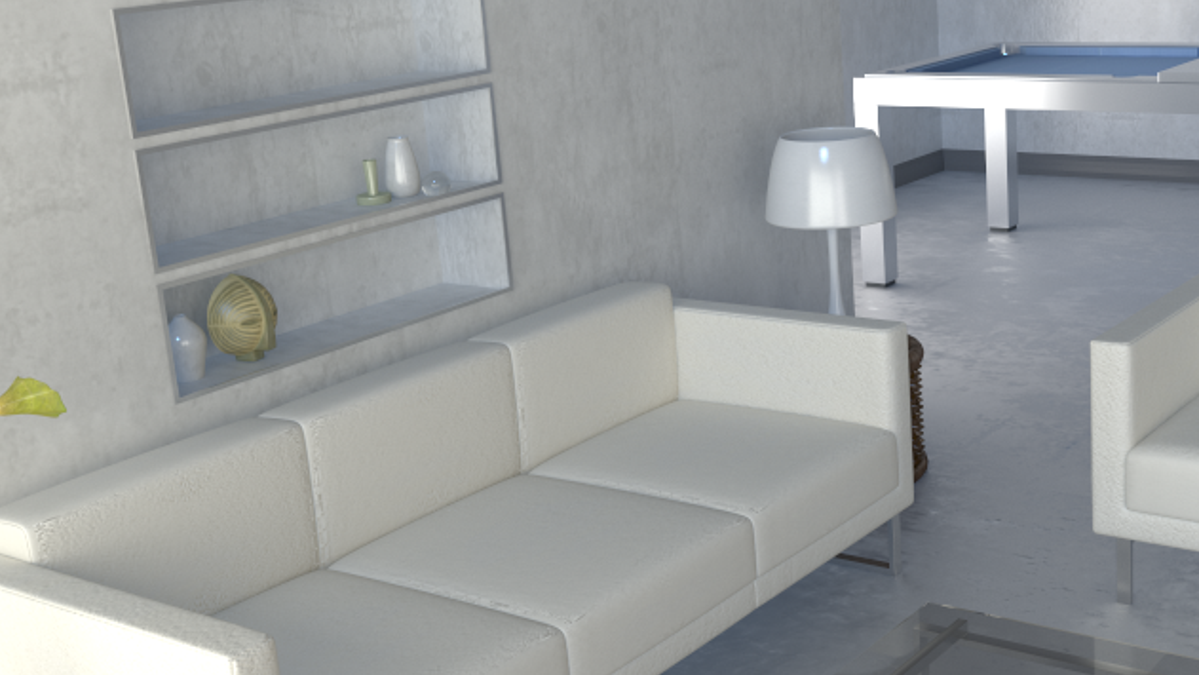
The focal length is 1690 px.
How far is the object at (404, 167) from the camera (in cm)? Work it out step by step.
Edges: (392, 136), (406, 198)
Real size ≈ 14.0 cm
Apparent size = √((406 − 392)² + (198 − 136)²) = 64 px
Depth = focal length × real size ÷ apparent size = 1690 × 14.0 ÷ 64 = 369.7 cm
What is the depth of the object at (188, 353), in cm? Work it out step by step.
Edges: (180, 313), (191, 383)
Real size ≈ 13.9 cm
Apparent size = √((191 − 180)² + (383 − 313)²) = 71 px
Depth = focal length × real size ÷ apparent size = 1690 × 13.9 ÷ 71 = 330.9 cm
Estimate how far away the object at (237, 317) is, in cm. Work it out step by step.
Edges: (240, 275), (240, 361)
Real size ≈ 17.4 cm
Apparent size = 361 − 275 = 86 px
Depth = focal length × real size ÷ apparent size = 1690 × 17.4 ÷ 86 = 341.9 cm
